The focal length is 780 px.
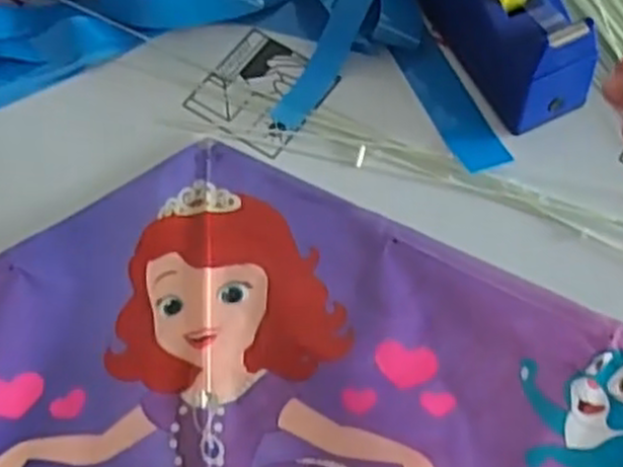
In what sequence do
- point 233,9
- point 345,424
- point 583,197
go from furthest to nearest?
1. point 233,9
2. point 583,197
3. point 345,424

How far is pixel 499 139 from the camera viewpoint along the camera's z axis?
0.601 m

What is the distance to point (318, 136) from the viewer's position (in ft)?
2.027

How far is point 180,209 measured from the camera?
59.8 centimetres

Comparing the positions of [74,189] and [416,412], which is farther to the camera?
[74,189]

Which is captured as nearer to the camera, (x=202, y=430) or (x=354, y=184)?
(x=202, y=430)

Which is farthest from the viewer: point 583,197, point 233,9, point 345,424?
point 233,9

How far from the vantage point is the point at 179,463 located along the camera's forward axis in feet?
1.696

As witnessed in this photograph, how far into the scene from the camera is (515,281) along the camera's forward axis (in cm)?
55.5

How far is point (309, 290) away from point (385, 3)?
242 millimetres

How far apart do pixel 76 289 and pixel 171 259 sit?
67 millimetres

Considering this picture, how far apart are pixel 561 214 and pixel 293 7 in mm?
295

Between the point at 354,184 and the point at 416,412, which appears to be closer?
the point at 416,412

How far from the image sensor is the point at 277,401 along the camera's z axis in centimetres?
52.7

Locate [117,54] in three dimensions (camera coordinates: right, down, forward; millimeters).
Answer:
(-152, -143, 661)

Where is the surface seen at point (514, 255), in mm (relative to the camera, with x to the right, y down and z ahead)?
(151, 17, 567)

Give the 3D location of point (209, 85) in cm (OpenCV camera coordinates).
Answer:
(-7.9, -11.8, 64.8)

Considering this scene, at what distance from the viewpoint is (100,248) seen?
0.587m

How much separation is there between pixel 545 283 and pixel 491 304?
0.168ft

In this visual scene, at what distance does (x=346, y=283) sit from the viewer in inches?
22.02

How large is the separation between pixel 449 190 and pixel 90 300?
26.8cm

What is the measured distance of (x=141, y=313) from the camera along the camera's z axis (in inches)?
22.24

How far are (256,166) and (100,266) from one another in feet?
0.438
